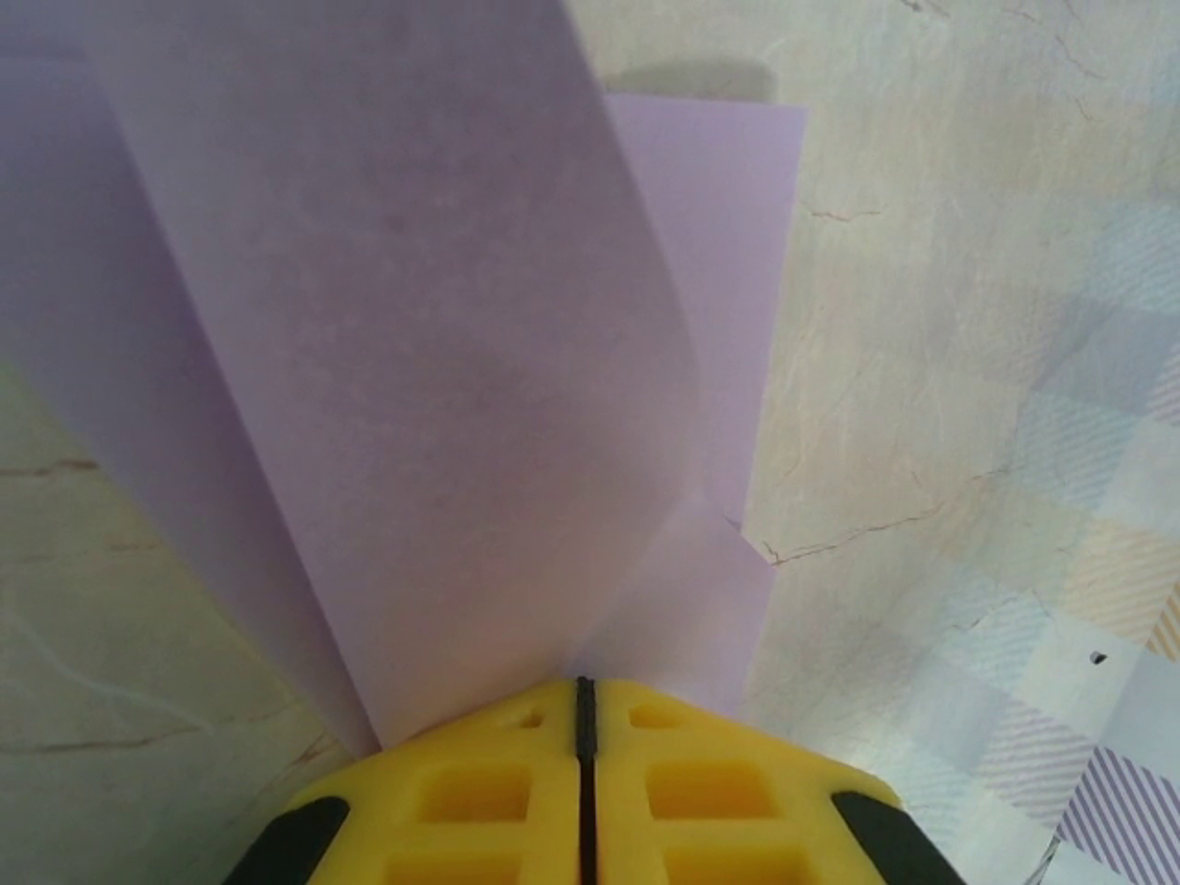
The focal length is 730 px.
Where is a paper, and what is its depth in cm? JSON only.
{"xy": [439, 388], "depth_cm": 6.2}
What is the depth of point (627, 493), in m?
0.082
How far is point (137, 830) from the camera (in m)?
0.060
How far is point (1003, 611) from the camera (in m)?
0.224
